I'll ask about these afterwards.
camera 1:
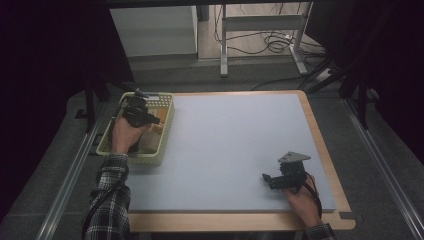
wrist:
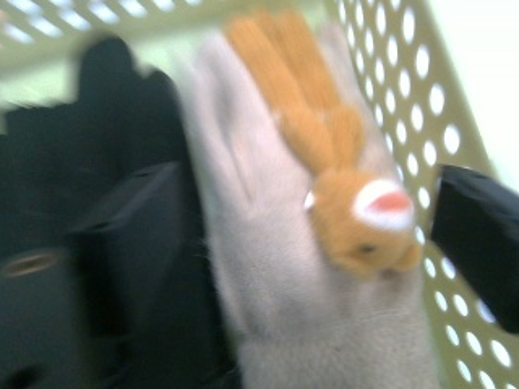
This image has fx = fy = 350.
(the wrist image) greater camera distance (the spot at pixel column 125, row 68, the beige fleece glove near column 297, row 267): spot at pixel column 125, row 68
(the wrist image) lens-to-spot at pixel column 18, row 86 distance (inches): 8
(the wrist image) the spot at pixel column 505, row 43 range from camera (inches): 8
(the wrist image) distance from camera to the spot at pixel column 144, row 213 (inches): 3
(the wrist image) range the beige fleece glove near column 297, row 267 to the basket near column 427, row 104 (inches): 3
